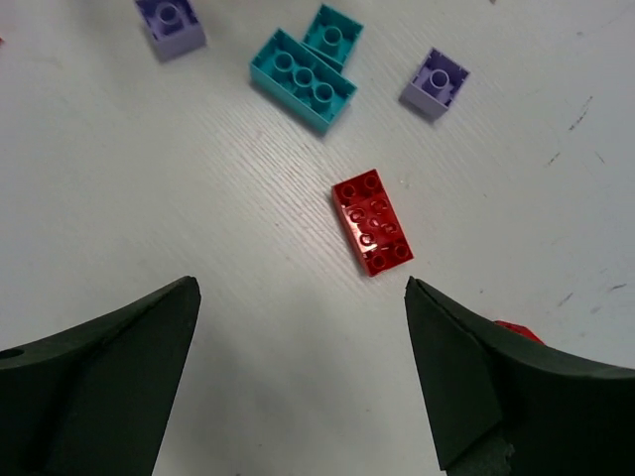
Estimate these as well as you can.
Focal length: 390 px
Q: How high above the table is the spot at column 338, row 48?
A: 18 millimeters.
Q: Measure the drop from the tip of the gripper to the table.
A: 111 millimeters.
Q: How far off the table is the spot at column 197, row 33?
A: 16 millimeters.
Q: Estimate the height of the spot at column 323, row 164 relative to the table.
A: 0 millimeters.
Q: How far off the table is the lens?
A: 261 millimeters.
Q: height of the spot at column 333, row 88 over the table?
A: 16 millimeters.
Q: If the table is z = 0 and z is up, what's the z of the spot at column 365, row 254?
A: 17 millimeters.
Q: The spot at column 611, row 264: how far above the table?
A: 0 millimeters.
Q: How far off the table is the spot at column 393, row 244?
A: 18 millimeters.
